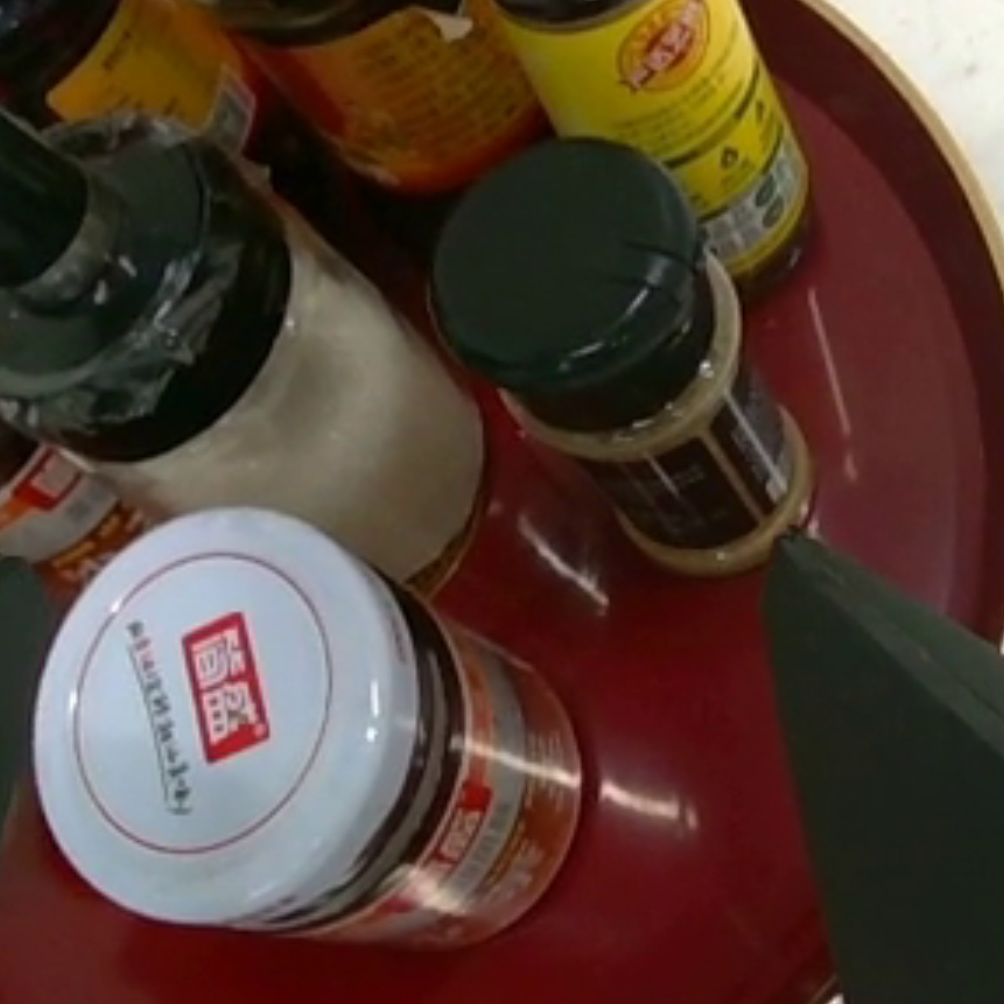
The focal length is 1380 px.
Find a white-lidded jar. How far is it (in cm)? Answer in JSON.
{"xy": [278, 746], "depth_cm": 19.6}
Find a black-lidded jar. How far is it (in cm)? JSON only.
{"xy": [582, 292], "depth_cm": 19.3}
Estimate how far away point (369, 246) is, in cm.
33.8
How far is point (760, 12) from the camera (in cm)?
30.9
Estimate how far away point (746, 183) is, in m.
0.26
